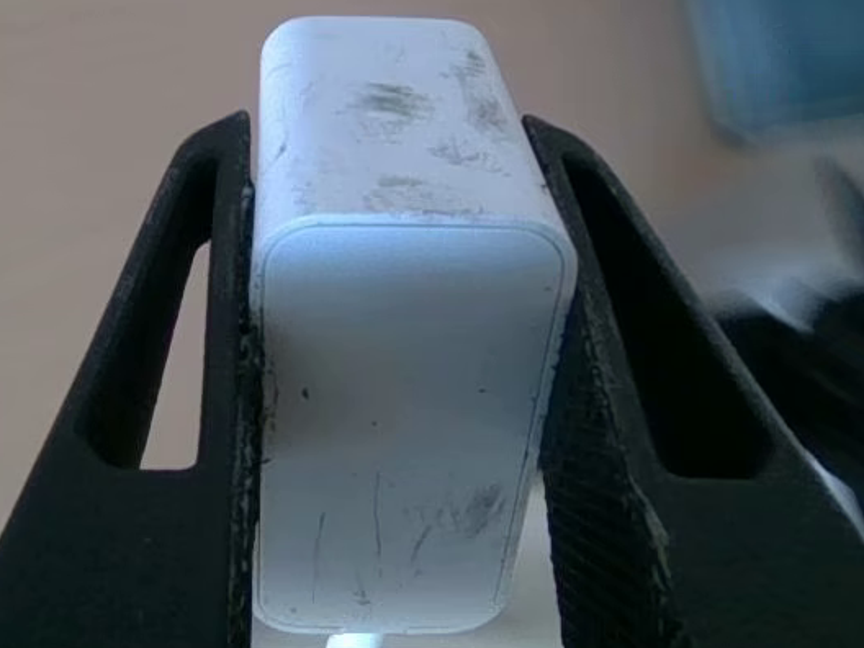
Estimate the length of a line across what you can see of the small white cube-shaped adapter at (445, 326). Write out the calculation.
Real span ≈ 2.9 cm
Edges: (259, 326), (563, 326)
Span in the image = 563 − 259 = 304 px
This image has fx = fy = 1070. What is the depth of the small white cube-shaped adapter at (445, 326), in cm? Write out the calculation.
Depth = focal length × real span / span in the image = 1070 × 2.9 / 304 = 10.2 cm
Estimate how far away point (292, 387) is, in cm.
10.5
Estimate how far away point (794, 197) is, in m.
0.79
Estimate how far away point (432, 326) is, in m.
0.10
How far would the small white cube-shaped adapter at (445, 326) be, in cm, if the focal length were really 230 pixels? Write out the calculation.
Depth = focal length × real span / span in the image = 230 × 2.9 / 304 = 2.2 cm
